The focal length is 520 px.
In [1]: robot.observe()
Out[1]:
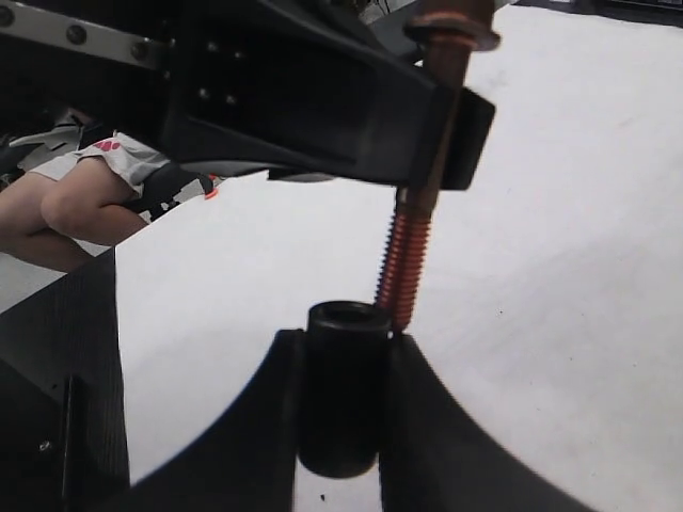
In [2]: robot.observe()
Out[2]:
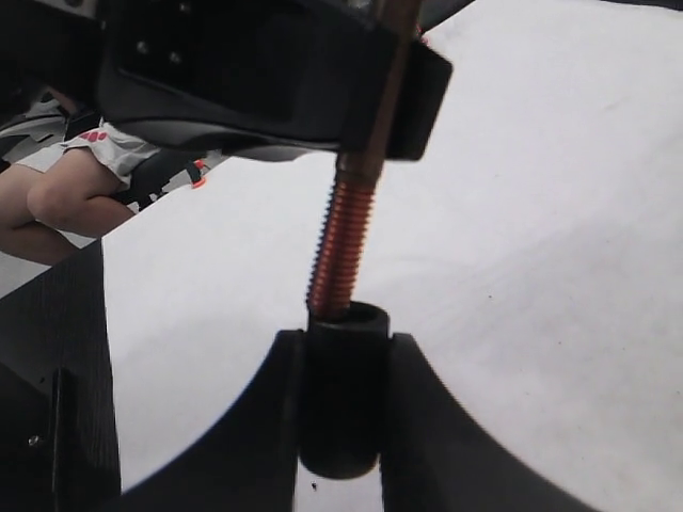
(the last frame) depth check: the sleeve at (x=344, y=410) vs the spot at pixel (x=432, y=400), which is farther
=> Probably the sleeve at (x=344, y=410).
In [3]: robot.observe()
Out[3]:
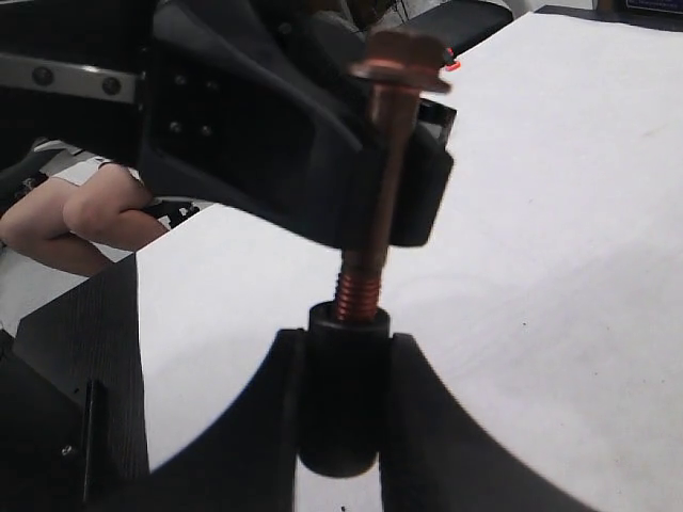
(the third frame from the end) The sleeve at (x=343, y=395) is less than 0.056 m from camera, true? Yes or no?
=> no
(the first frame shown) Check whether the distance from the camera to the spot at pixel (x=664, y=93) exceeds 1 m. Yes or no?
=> no
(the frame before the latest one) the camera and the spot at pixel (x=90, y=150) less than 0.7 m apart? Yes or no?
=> no
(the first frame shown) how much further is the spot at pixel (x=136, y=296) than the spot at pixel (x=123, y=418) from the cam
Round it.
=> About 0.13 m.
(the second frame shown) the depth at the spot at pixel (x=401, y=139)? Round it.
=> That's 0.10 m.
